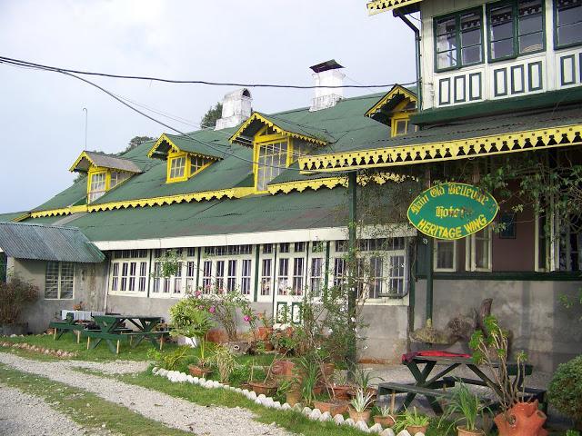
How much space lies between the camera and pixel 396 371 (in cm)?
1185

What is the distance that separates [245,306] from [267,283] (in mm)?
1043

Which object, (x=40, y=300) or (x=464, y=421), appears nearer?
(x=464, y=421)

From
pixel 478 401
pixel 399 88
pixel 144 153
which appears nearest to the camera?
pixel 478 401

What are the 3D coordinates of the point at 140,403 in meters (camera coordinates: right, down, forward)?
(-2.19, 2.70, 9.48)

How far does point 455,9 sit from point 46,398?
10.3 m

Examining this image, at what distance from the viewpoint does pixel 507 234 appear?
12.4m

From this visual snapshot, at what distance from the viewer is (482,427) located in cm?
781

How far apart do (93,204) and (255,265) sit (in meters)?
10.4

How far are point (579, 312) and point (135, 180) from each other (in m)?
18.8

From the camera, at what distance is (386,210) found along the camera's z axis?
1287 centimetres

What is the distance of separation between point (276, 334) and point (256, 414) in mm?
3725

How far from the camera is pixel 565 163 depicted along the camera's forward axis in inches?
428

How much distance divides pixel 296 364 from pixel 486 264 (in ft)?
13.9

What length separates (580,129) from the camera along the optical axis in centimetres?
866

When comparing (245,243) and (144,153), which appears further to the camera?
(144,153)

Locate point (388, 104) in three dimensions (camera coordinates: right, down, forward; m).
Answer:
(2.39, -2.77, 15.98)

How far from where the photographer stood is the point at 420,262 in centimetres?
1285

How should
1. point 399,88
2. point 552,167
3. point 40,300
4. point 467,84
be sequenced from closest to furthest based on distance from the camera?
point 552,167 < point 467,84 < point 399,88 < point 40,300

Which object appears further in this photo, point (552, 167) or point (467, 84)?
point (467, 84)

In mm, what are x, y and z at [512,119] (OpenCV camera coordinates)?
(3973, -1770, 11703)

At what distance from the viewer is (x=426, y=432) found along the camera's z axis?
7.56 meters

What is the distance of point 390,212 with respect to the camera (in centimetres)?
1282
